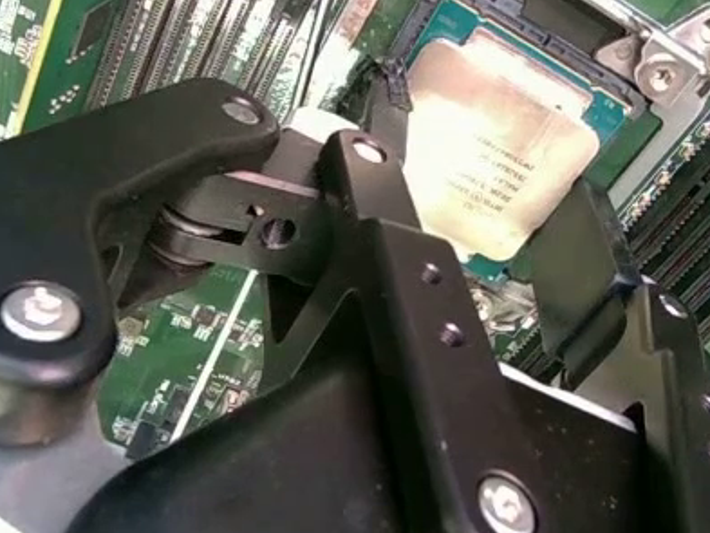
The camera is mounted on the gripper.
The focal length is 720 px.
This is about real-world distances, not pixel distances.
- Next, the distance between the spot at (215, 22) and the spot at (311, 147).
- Somewhere around 4.2 centimetres.
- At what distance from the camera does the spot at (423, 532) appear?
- 6.4 centimetres or so.
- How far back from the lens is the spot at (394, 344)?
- Depth: 7.7 centimetres.
